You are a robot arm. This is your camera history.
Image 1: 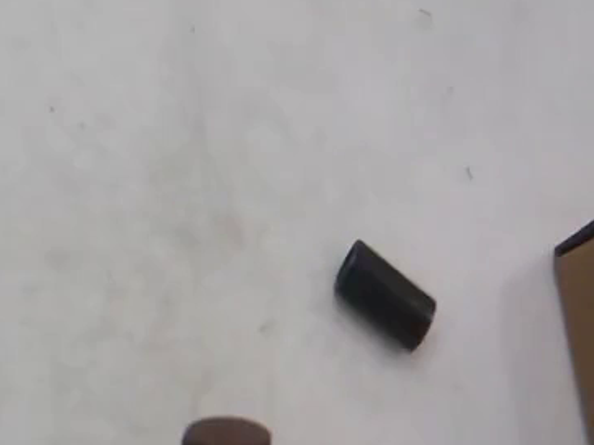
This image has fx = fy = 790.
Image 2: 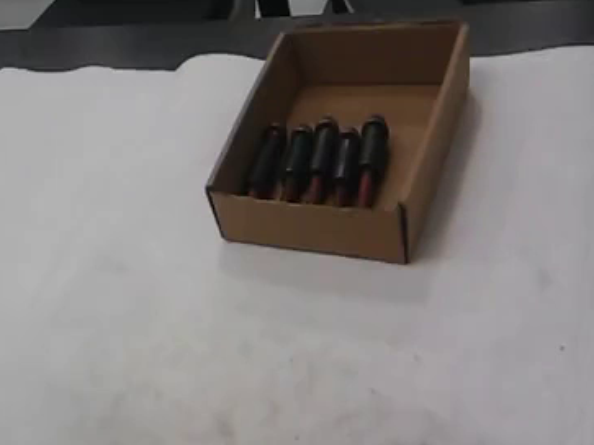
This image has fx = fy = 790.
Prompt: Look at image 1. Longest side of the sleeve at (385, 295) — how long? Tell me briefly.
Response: Roughly 3.5 centimeters at its longest.

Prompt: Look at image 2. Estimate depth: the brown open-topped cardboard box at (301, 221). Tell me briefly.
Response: Estimated at 46.6 centimeters.

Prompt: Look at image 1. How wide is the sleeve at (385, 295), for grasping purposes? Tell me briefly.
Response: About 1.9 centimeters across.

